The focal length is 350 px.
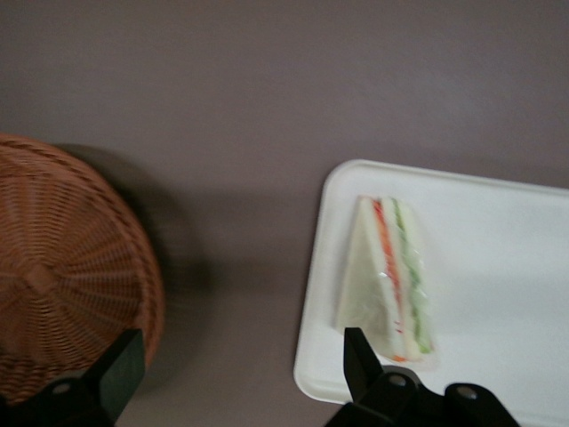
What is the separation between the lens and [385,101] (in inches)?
12.72

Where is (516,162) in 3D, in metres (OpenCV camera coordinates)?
(0.219, -0.053, 0.328)

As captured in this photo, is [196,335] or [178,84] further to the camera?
[196,335]

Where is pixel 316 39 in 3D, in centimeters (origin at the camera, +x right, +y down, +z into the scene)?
(2.8, -16.4, 31.5)

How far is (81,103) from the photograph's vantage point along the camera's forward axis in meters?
0.338

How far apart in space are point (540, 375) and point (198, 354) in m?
0.375

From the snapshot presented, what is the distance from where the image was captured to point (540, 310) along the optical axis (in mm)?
356

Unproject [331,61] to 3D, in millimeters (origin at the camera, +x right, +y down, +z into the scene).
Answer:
(41, -145, 318)

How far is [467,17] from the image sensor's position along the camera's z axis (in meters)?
0.305

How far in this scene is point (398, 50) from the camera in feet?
1.028

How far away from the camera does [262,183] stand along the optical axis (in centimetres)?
34.5

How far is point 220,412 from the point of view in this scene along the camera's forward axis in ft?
1.324

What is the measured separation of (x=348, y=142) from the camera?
1.091ft

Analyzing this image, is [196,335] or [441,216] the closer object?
[441,216]

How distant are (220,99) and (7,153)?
0.194 m

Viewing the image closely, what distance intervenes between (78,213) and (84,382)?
0.285 meters

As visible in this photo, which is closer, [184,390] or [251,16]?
[251,16]

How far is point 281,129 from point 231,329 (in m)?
0.221

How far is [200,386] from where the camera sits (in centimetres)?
39.8

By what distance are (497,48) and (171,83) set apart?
302 mm

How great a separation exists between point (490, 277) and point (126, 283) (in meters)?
0.375
